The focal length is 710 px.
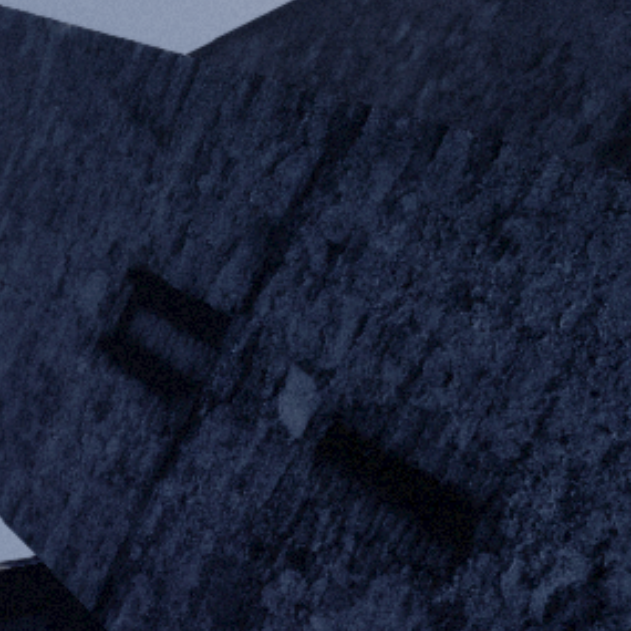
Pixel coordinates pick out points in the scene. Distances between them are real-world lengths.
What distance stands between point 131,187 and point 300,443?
2045 millimetres

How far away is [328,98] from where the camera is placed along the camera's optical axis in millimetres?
4017

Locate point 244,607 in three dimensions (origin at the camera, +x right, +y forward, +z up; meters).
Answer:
(-0.39, 3.70, -1.56)

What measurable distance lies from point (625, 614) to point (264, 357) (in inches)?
78.1

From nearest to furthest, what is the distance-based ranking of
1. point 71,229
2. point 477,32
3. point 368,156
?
point 368,156
point 71,229
point 477,32

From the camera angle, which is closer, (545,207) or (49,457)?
(545,207)

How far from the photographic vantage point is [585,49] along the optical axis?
599cm

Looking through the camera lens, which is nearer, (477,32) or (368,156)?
(368,156)

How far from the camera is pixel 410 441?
3.50 metres

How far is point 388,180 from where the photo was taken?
12.4 feet

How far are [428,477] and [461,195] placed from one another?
52.9 inches

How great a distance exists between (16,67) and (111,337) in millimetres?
2439

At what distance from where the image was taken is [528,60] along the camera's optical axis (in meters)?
6.16

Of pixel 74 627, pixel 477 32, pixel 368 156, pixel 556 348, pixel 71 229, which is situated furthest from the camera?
pixel 477 32

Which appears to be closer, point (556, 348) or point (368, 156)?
point (556, 348)

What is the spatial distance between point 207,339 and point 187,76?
1701mm

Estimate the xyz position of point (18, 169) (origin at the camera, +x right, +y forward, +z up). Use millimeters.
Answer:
(-2234, 5061, 1102)

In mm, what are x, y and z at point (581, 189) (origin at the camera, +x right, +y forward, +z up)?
(1104, 3397, 537)

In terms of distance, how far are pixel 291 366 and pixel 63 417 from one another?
1.71 meters

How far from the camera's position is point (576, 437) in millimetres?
3219

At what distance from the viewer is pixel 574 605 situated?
310 cm

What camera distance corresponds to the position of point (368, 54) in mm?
6793

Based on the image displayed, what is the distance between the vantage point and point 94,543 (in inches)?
165
